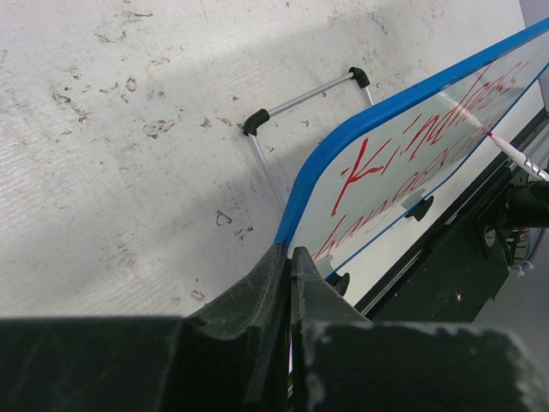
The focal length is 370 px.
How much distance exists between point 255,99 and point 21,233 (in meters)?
0.184

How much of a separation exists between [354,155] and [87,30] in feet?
0.678

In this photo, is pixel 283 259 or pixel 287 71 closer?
pixel 283 259

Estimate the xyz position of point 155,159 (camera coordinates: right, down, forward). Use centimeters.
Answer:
(-8.1, -3.2, 26.2)

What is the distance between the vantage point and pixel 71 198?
0.234 m

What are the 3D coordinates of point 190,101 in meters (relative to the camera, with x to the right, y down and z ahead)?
(-0.061, -0.076, 0.276)

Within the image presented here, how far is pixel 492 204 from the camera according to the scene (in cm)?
49.5

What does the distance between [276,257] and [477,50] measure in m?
0.524

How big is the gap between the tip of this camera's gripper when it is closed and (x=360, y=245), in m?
0.183

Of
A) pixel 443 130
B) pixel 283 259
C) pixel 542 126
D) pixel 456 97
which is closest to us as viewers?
pixel 283 259

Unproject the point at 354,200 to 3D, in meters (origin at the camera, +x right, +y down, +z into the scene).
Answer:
(0.039, -0.003, 0.177)

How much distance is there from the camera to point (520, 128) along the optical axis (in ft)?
1.864

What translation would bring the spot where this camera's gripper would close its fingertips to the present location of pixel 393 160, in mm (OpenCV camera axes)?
(49, -40, 21)

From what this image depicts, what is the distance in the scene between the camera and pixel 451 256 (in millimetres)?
450

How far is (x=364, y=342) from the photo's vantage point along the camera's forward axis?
0.102 feet

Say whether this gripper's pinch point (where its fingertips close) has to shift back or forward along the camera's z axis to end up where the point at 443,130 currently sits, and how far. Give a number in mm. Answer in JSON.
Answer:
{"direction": "forward", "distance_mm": 51}

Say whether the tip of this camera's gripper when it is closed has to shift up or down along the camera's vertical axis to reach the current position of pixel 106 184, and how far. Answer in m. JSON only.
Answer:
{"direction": "up", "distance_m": 0.033}

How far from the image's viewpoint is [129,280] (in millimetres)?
251

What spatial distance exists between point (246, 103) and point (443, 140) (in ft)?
0.506

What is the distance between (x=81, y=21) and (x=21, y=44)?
0.037 meters

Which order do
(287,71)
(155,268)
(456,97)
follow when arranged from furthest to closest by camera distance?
1. (287,71)
2. (155,268)
3. (456,97)

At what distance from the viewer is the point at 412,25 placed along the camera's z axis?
41.9 centimetres

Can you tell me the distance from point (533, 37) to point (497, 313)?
1.484ft

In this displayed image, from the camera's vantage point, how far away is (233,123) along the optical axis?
294mm

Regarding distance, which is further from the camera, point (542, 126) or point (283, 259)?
point (542, 126)

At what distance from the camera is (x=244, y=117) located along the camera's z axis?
29.9cm

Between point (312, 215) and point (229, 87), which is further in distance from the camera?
point (229, 87)
